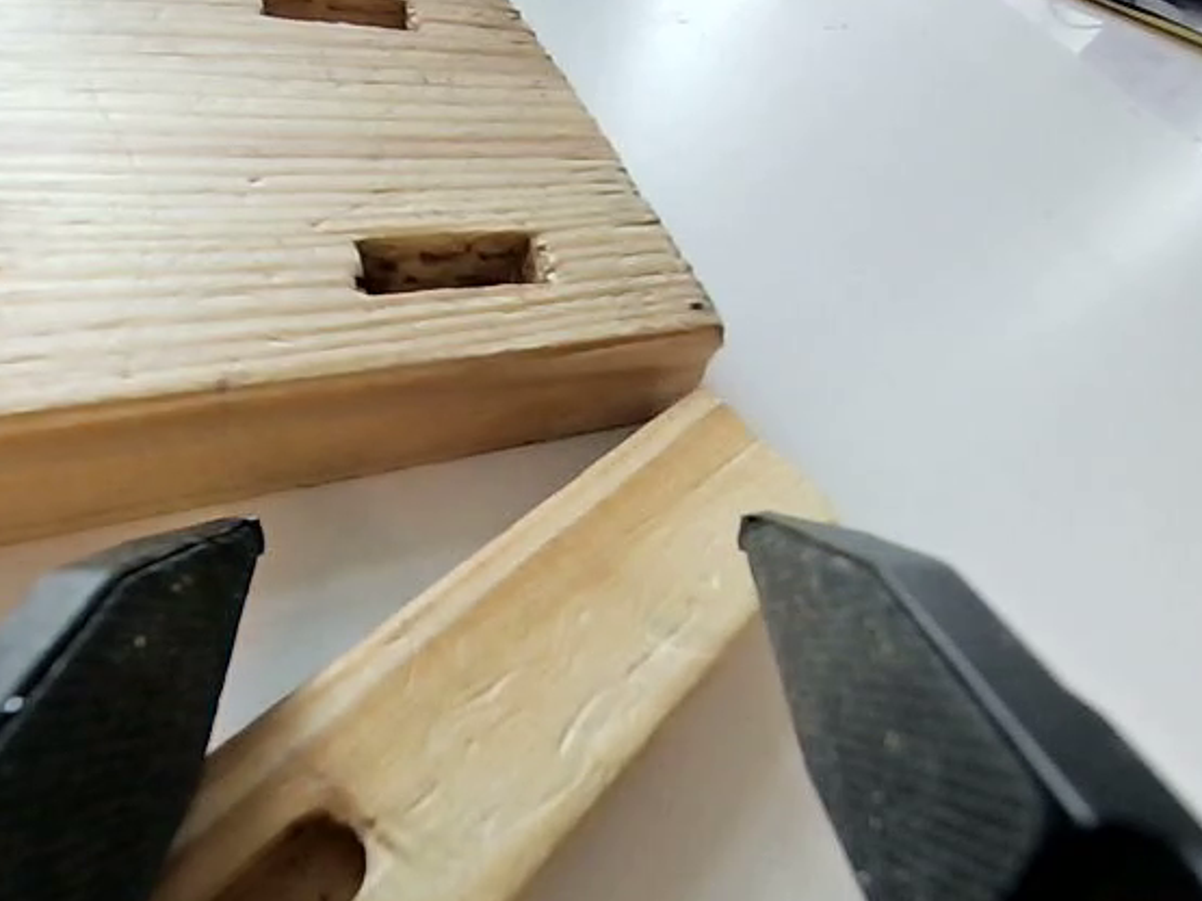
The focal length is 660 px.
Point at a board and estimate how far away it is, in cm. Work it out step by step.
Location: (390, 804)
Edge pixels: (371, 638), (574, 823)
Size in the image = √((574 − 371)² + (823 − 638)²) = 275 px
True size ≈ 3.6 cm
Depth = focal length × true size ÷ size in the image = 660 × 3.6 ÷ 275 = 8.6 cm
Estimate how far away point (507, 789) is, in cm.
8.3
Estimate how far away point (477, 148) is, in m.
0.14
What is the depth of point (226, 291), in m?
0.10
